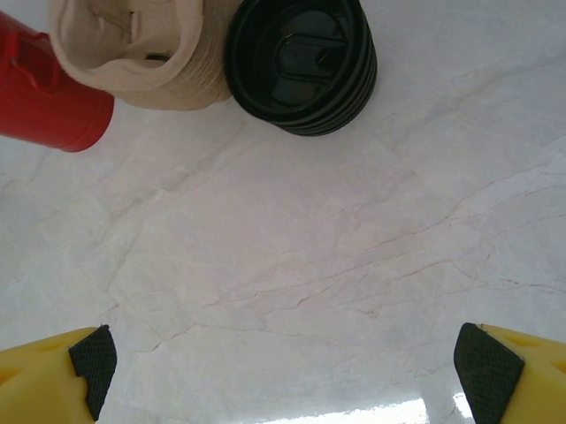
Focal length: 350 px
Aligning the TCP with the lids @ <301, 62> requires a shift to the right.
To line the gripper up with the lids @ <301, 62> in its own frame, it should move 0.5 inches to the right and 2.4 inches up.
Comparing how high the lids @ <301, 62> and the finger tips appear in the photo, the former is higher.
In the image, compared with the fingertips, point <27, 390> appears lower.
